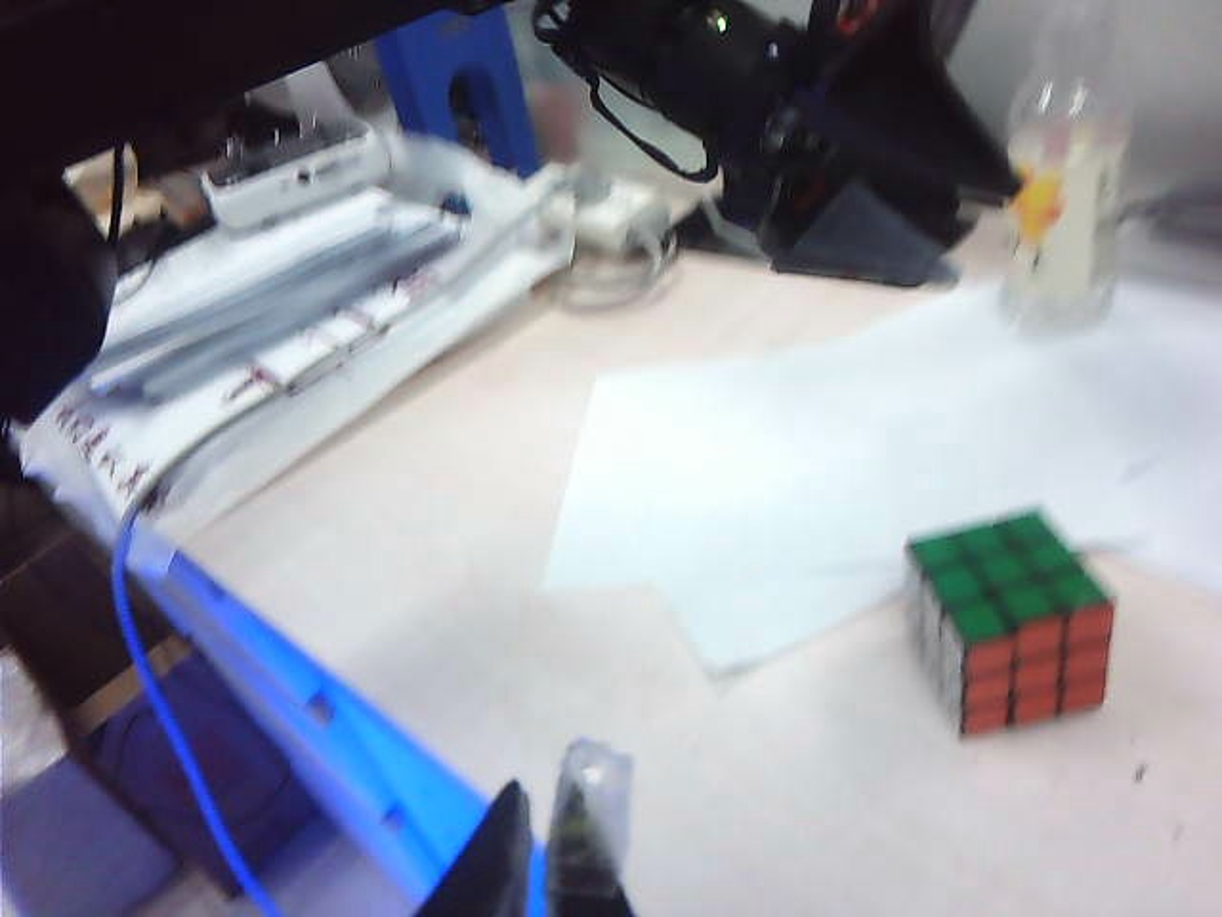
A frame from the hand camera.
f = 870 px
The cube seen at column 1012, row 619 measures 8 cm across.
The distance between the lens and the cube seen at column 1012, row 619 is 32 cm.
